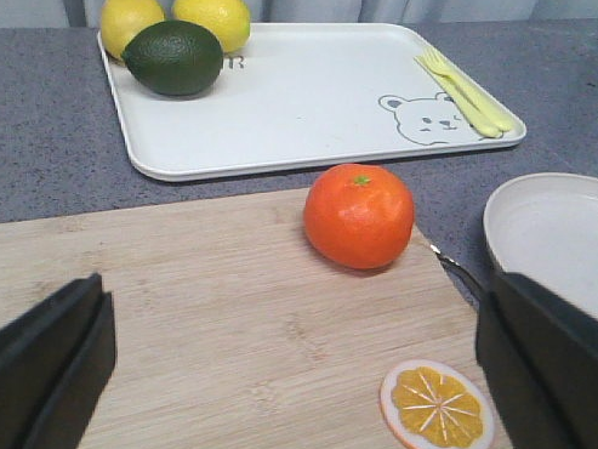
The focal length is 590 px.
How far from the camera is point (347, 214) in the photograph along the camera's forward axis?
0.355 metres

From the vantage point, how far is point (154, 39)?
0.492 meters

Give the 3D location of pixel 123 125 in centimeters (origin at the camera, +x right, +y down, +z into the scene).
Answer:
(-13.9, -7.8, 46.5)

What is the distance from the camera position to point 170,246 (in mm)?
374

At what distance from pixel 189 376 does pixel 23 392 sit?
0.241 m

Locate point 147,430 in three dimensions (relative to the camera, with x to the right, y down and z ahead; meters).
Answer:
(-0.070, 0.094, 0.285)

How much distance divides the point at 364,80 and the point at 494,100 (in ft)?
0.440

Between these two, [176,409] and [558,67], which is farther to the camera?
[558,67]

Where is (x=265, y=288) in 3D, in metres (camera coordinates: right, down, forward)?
(-0.020, 0.038, 0.361)

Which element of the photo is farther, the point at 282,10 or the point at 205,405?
the point at 282,10

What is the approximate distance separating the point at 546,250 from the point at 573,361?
0.388 m

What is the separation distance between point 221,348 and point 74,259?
0.347 ft

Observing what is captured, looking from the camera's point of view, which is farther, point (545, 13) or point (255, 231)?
point (545, 13)

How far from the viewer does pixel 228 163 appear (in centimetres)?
47.0

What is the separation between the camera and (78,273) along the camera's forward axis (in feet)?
1.137

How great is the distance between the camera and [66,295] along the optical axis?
0.296ft

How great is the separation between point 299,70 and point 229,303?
33.9 centimetres

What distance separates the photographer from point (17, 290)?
0.331m

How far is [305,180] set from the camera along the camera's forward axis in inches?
18.58

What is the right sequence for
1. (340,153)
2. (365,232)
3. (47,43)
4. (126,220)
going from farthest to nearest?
(47,43) > (340,153) > (126,220) > (365,232)

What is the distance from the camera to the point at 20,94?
504 mm

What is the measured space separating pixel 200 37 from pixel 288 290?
0.849 ft

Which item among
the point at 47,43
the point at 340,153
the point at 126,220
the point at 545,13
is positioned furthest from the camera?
the point at 545,13
